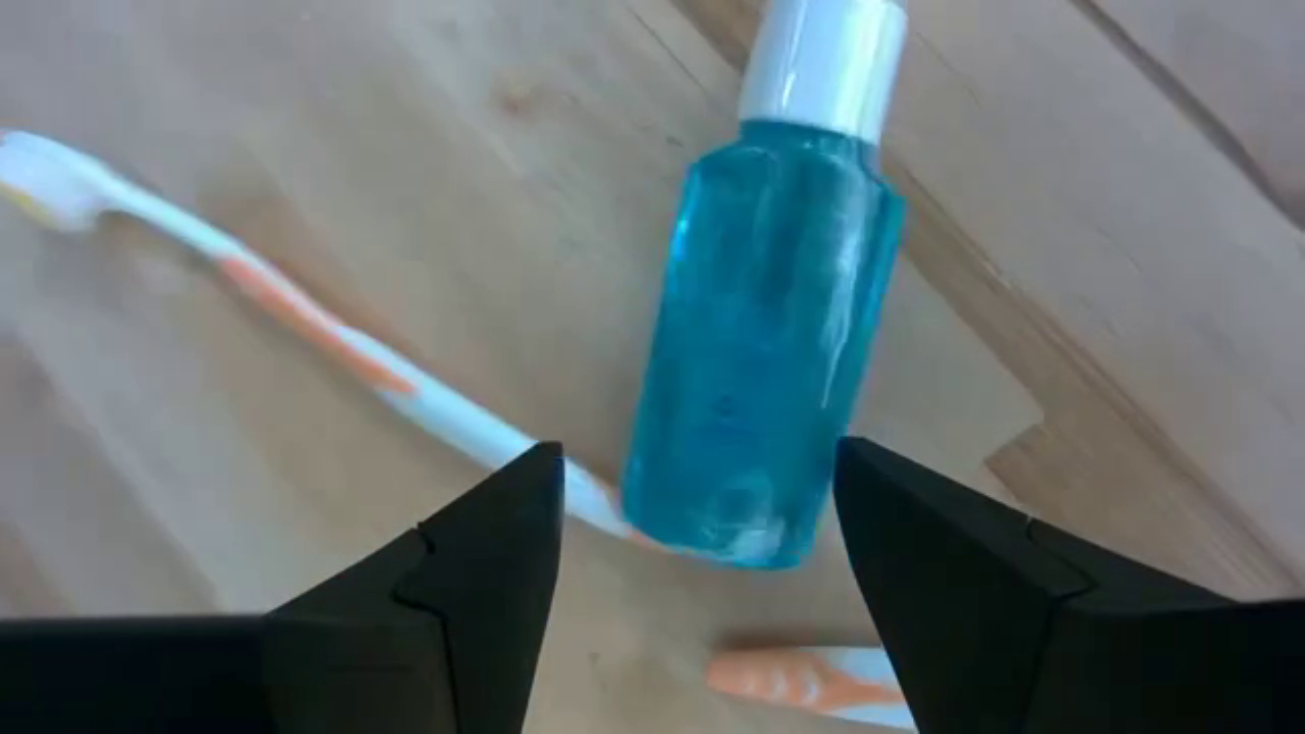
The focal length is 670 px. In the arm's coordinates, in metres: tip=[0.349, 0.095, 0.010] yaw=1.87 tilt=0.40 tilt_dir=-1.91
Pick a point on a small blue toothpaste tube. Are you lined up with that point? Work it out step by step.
Small blue toothpaste tube: at (759, 325)
Spot straight below the gripper: (713, 472)
Gap right in the picture ≈ 0.008 m
Gap up in the picture ≈ 0.025 m
Picture right, in the arm's axes = (cos(yaw), sin(yaw)) = (cos(1.87), sin(1.87)) = (-0.295, 0.956)
Picture up, in the arm's axes = (-sin(yaw), cos(yaw)) = (-0.956, -0.295)
Move = gap right · picture right + gap up · picture up = 0.008 · (-0.295, 0.956) + 0.025 · (-0.956, -0.295) = (-0.026, 0.000) m
New position = tip + move = (0.349, 0.095) + (-0.026, 0.000) = (0.323, 0.095) m
Distance to move = √((-0.026)² + 0.000²) = 0.026 m
Lined up (within 0.02 m)? 0.026 ≥ 0.02, so no
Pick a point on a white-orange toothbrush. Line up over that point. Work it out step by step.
White-orange toothbrush: at (327, 337)
Spot straight below the gripper: (713, 472)
Gap right in the picture ≈ -0.088 m
Gap up in the picture ≈ 0.019 m
Picture right, in the arm's axes = (cos(yaw), sin(yaw)) = (cos(1.87), sin(1.87)) = (-0.295, 0.956)
Picture up, in the arm's axes = (-sin(yaw), cos(yaw)) = (-0.956, -0.295)
Move = gap right · picture right + gap up · picture up = -0.088 · (-0.295, 0.956) + 0.019 · (-0.956, -0.295) = (0.008, -0.090) m
New position = tip + move = (0.349, 0.095) + (0.008, -0.090) = (0.357, 0.005) m
Distance to move = √(0.008² + (-0.090)²) = 0.090 m
Lined up before the move (within 0.02 m)? 0.090 ≥ 0.02, so no
